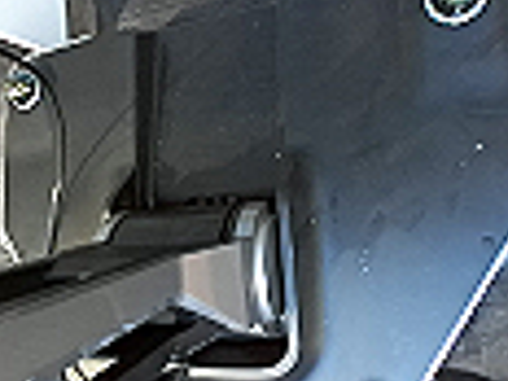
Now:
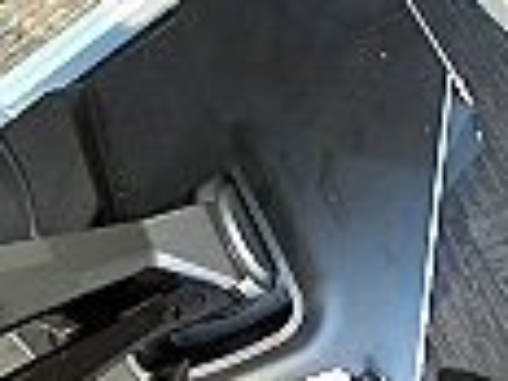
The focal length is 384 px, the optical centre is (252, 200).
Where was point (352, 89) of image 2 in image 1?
[431, 166]
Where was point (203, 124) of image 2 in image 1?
[265, 129]
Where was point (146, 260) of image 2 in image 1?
[171, 300]
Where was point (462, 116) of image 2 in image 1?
out of view
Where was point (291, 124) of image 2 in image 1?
[354, 174]
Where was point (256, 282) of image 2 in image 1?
[262, 326]
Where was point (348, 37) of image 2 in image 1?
[450, 109]
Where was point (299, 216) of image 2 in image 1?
[326, 267]
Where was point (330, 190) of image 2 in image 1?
[365, 256]
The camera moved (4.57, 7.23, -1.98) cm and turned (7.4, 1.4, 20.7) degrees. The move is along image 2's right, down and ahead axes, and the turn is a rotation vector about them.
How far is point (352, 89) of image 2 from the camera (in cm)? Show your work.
Match in image 1: (431, 166)
Lens distortion: small
With the camera's turn undone = (431, 166) rotated by (-7.4, -1.4, -20.7) degrees = (403, 157)
Parallax in y = 157 - 89 = 68 px
Pixels from centre = 157 - 200 = -43 px
Depth = (focal length × move down - pixels from centre × move ahead) / parallax = (384 × 7.23 - (-43) × (-1.98)) / 68 = (2776.32 - 85.14) / 68 = 2691.18 / 68 = 39.6 cm
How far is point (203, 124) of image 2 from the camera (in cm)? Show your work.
Match in image 1: (265, 129)
Lens distortion: small
With the camera's turn undone = (265, 129) rotated by (-7.4, -1.4, -20.7) degrees = (239, 180)
Parallax in y = 180 - 124 = 56 px
Pixels from centre = 180 - 200 = -20 px
Depth = (focal length × move down - pixels from centre × move ahead) / parallax = (384 × 7.23 - (-20) × (-1.98)) / 56 = (2776.32 - 39.6) / 56 = 2736.72 / 56 = 48.9 cm
